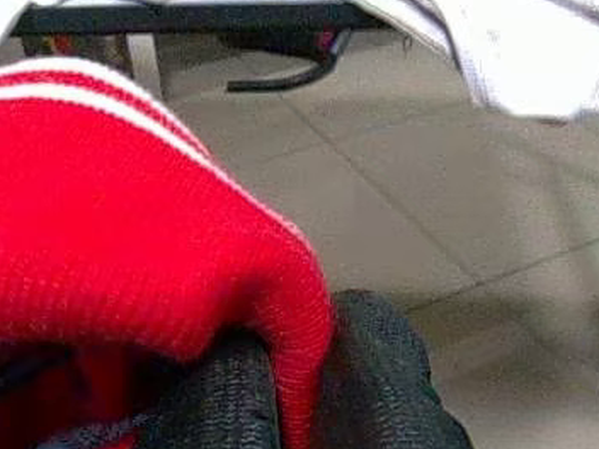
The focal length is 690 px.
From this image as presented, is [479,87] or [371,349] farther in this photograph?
[479,87]

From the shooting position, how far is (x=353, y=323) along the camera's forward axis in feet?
0.261

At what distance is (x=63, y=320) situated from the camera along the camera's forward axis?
0.218 ft

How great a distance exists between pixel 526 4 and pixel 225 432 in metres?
0.368

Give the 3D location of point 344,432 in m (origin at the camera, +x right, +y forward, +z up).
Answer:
(0.004, 0.068, -0.021)

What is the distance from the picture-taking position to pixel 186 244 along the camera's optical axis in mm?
70

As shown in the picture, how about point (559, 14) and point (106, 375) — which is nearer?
point (106, 375)

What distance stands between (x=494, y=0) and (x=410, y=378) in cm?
35.1

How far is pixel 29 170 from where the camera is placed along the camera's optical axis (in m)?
0.074

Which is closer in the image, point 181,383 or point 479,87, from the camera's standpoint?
point 181,383

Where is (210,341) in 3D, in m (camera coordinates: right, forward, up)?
(-0.010, 0.072, -0.012)

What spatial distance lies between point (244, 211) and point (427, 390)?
27 mm

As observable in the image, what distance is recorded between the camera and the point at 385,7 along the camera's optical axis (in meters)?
0.397

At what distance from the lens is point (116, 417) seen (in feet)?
0.283

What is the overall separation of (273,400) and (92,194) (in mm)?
29

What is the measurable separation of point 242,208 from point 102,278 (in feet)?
0.061

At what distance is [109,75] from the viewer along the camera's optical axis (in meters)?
0.092

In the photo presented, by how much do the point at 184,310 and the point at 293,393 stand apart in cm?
1.8

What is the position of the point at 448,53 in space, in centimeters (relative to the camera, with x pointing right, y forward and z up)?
(7.9, 38.3, 9.1)

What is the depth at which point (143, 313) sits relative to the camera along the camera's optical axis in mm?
66

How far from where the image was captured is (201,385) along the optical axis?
2.66 inches
